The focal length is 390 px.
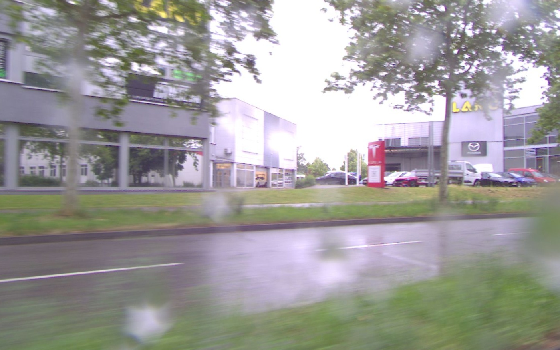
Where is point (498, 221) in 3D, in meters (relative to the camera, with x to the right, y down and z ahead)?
(7.53, 1.54, 13.98)

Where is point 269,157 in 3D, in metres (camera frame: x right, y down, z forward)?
(-1.54, -2.53, 58.01)

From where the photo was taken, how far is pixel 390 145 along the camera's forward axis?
199 ft

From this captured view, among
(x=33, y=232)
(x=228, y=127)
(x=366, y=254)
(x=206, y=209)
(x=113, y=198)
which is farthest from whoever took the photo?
(x=228, y=127)

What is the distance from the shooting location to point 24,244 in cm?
781

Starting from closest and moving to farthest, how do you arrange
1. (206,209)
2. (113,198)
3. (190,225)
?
1. (190,225)
2. (206,209)
3. (113,198)

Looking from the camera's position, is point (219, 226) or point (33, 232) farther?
point (219, 226)

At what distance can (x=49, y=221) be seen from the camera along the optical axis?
28.8 feet

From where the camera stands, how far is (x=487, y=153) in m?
53.9

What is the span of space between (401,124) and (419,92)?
4328 cm

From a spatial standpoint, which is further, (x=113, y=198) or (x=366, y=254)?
(x=113, y=198)

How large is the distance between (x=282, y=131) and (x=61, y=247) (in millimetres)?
55691

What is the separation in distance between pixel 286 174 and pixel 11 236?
58.2 m

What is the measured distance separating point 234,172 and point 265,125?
1146cm

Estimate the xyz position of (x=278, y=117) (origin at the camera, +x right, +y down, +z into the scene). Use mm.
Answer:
(-269, -8649, 61373)

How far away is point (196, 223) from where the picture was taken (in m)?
10.2

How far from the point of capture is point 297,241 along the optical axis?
29.4ft

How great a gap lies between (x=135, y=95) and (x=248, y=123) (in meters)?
31.0

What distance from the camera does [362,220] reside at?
13.0 m

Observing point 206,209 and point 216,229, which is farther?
point 206,209

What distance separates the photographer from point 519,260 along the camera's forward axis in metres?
5.86

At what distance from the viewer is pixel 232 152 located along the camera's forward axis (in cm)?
4746

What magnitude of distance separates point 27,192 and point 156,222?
37.4ft
